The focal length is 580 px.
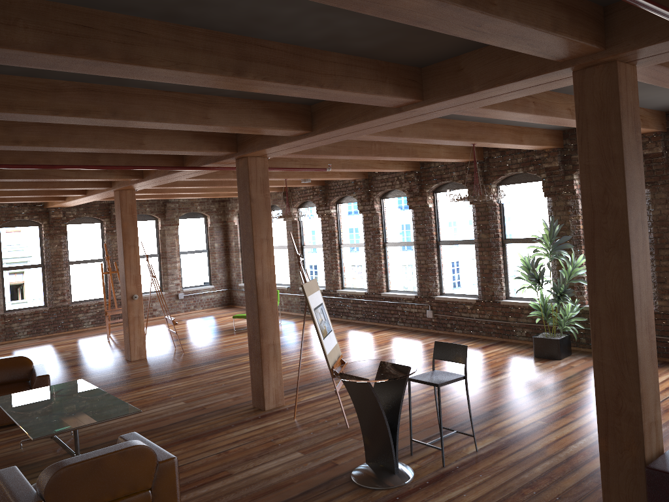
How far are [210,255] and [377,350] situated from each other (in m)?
8.33

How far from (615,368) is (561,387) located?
371 centimetres

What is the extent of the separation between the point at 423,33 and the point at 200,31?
4.71 ft

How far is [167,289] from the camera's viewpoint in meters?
15.9

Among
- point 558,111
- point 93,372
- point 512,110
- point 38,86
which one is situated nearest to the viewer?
point 38,86

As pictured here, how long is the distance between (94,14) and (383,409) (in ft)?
11.7

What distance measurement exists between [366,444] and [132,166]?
4.19 meters

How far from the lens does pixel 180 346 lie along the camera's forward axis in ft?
37.8

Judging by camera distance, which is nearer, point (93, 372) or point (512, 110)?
point (512, 110)

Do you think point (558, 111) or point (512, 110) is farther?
point (558, 111)

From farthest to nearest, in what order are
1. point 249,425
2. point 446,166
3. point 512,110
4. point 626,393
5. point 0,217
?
point 0,217 → point 446,166 → point 249,425 → point 512,110 → point 626,393

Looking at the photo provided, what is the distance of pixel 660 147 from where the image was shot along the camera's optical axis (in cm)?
767

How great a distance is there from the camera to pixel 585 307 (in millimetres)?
8800

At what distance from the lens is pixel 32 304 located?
13.9 meters

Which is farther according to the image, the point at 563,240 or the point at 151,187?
the point at 151,187

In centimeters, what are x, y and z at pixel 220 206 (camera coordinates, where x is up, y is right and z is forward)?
(53, -335, 1702)

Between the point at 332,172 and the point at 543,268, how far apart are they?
479cm

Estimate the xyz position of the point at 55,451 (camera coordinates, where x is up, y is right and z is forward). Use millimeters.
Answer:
(-2401, -2948, 6123)

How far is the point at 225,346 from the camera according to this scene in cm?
1113

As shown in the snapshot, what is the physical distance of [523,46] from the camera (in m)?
3.31

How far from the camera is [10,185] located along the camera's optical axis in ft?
30.4

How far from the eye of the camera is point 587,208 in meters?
3.79

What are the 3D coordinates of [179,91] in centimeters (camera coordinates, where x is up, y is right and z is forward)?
(111, -130, 485)
